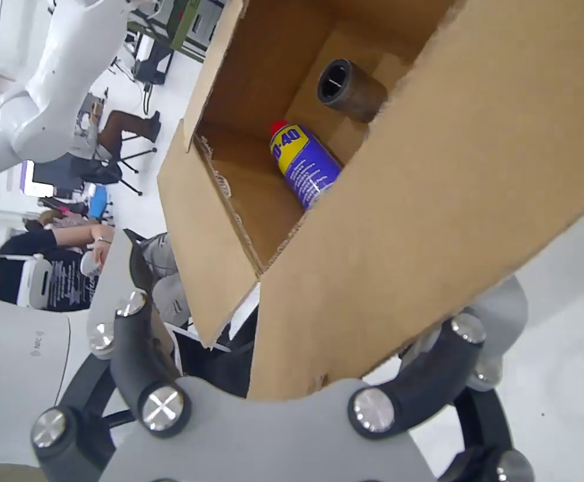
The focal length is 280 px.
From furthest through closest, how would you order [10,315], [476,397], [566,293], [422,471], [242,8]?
[10,315] > [242,8] > [566,293] > [476,397] > [422,471]

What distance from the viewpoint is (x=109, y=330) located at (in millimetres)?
81

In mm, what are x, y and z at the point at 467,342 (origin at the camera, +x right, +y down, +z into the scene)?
(43, 25, 69)

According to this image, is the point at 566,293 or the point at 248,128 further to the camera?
the point at 248,128

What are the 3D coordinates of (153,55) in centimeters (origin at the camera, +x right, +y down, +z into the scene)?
(-144.6, -190.4, 262.6)

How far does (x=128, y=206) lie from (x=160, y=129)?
3.437 feet

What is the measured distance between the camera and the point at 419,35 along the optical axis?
23.5 cm

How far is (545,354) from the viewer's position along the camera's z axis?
0.218m

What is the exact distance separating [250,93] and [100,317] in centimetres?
40.6

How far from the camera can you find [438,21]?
0.179 m

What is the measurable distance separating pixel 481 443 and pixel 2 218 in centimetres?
591.7

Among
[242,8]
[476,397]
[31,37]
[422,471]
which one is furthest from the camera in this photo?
[31,37]

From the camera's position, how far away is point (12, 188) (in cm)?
412.8

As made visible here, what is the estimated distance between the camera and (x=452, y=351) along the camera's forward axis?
69 mm

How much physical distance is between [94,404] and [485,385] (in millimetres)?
103

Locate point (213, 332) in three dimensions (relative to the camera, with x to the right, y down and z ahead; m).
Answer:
(-0.079, 0.091, 0.281)

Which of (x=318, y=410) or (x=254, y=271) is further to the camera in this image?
(x=254, y=271)

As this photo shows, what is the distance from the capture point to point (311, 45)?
39.0cm

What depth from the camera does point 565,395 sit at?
8.16 inches

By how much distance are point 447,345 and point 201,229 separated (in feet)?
0.933

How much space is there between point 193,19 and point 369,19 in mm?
1738

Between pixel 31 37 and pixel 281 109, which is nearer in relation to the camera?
pixel 281 109

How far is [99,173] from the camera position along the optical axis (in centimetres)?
276.2
